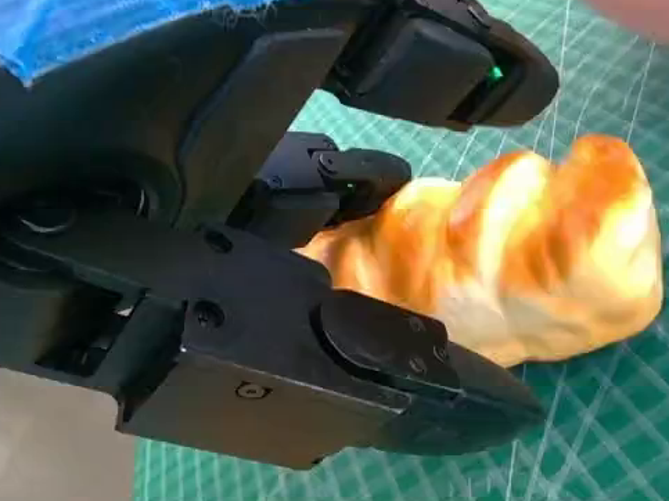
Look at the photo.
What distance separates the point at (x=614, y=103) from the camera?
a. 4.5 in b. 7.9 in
b.
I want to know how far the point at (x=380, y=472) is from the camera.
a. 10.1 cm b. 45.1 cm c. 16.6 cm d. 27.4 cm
c.
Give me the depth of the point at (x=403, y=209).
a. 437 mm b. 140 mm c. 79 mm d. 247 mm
b.
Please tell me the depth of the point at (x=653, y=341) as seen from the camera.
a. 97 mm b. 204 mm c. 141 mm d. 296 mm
c.
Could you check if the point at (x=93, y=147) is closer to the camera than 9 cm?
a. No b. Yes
b.
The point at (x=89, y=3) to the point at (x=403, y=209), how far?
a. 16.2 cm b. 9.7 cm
b.
